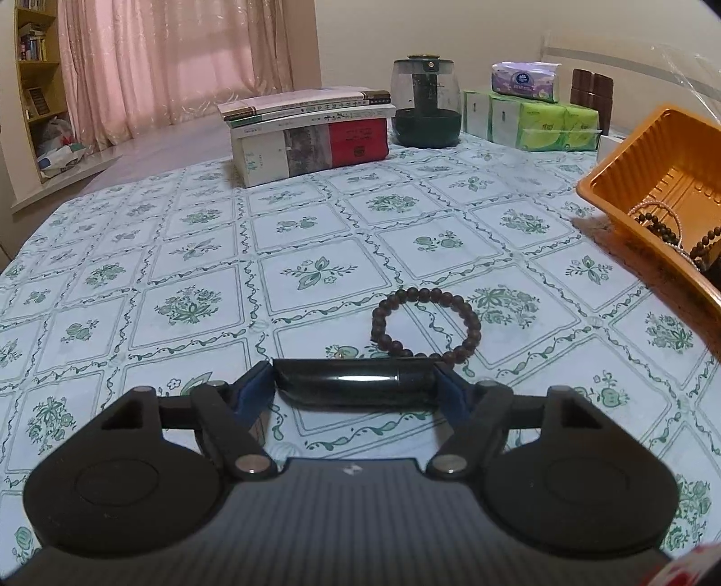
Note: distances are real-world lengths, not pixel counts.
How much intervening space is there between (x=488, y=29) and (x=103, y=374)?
1773 mm

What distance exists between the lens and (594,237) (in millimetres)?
256

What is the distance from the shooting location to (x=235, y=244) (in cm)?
28.1

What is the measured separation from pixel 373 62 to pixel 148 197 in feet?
3.604

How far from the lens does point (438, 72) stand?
44.1 centimetres

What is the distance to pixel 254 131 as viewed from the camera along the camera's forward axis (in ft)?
1.245

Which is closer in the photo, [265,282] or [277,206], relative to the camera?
[265,282]

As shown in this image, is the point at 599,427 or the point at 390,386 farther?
the point at 390,386

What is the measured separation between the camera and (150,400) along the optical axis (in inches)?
3.13

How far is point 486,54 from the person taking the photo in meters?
1.208

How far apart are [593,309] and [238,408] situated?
21.7 cm

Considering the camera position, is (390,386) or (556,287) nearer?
(390,386)

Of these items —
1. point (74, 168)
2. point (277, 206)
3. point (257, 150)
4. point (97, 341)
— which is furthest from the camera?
point (74, 168)

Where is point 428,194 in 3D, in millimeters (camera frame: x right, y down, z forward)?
(80, -95, 336)

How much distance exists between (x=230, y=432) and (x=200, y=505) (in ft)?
0.085

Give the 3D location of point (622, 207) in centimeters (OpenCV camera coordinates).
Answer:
(27.9, -8.1, 25.6)

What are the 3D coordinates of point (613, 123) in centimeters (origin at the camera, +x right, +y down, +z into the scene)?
(117.0, -72.3, 102.2)

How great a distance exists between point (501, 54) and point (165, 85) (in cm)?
179.2

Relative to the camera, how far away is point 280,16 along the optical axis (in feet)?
4.464

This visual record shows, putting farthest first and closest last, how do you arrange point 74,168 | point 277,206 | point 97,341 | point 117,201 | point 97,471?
1. point 74,168
2. point 117,201
3. point 277,206
4. point 97,341
5. point 97,471

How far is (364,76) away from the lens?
115.2 cm

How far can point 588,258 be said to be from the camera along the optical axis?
9.03 inches

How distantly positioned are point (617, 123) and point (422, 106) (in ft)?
4.188
